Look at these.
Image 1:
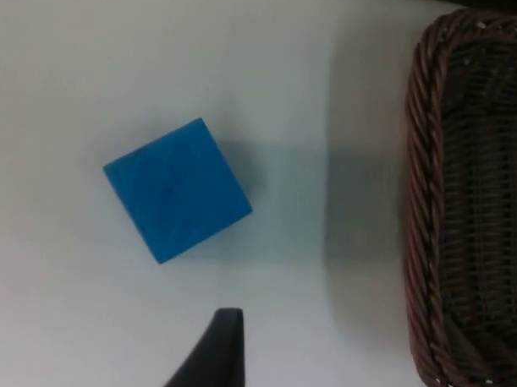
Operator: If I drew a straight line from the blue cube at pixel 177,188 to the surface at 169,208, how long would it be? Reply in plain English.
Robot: About 0.009 m.
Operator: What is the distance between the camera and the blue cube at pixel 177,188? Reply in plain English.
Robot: The blue cube at pixel 177,188 sits about 0.231 m away.
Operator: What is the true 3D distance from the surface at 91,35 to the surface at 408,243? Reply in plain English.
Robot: Around 0.192 m.
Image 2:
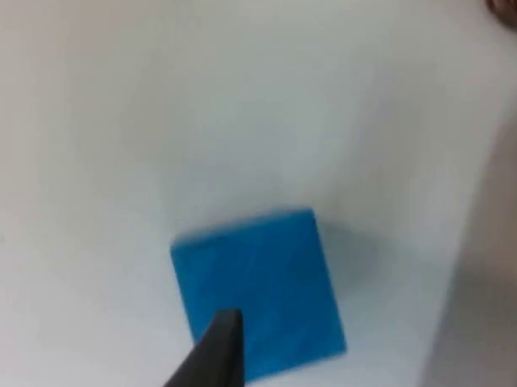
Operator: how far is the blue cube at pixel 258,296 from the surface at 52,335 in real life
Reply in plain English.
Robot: Close to 0.091 m.
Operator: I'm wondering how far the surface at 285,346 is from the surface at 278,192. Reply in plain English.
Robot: ~0.070 m
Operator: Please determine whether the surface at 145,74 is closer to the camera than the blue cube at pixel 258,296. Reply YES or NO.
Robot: NO
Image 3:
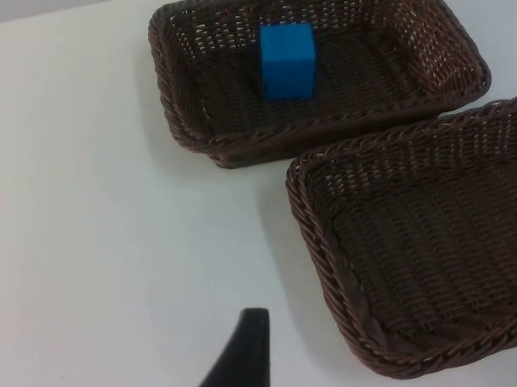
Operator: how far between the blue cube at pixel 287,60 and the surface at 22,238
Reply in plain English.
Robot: I'd say 0.284 m.
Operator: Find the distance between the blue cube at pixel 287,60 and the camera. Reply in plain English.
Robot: Roughly 0.479 m from the viewpoint.
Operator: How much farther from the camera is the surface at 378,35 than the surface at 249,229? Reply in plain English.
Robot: Around 0.113 m, I think.
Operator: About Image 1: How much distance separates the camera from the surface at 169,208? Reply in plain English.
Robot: The depth is 0.230 m.
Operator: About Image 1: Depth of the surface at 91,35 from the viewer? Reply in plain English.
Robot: Around 0.275 m.
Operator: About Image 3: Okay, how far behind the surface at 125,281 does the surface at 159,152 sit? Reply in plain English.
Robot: That's about 0.073 m.
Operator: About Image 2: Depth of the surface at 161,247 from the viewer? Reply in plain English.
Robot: Approximately 0.213 m.
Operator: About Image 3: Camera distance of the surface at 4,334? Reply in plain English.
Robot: Somewhere near 0.413 m.
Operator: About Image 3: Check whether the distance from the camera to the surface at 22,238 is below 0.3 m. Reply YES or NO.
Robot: NO
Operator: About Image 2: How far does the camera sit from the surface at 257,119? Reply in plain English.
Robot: 0.219 m, roughly.
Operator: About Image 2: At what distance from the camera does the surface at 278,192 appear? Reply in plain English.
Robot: 0.219 m.
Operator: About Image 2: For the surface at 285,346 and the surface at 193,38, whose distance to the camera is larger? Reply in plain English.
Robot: The farther one is the surface at 193,38.
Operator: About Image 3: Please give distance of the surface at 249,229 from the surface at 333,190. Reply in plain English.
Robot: Straight line: 0.082 m.
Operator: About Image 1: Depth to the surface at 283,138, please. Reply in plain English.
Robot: The surface at 283,138 sits about 0.293 m away.
